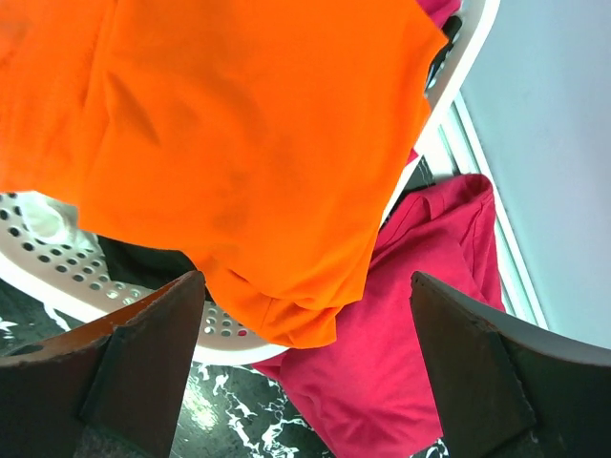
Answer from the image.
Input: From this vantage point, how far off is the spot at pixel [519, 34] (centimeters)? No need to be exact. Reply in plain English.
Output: Relative to the camera, the spot at pixel [519, 34] sits at a depth of 29 centimeters.
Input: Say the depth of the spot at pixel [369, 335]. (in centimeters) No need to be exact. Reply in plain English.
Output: The z-distance from the camera to the spot at pixel [369, 335] is 32 centimeters.
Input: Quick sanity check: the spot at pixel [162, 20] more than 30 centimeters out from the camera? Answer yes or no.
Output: no
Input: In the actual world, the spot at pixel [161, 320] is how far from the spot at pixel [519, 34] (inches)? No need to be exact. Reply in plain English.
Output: A straight line from the spot at pixel [161, 320] to the spot at pixel [519, 34] would be 13 inches long.
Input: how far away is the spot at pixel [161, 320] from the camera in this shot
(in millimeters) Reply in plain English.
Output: The spot at pixel [161, 320] sits 108 millimeters from the camera.
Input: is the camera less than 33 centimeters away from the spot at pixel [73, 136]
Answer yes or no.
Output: yes
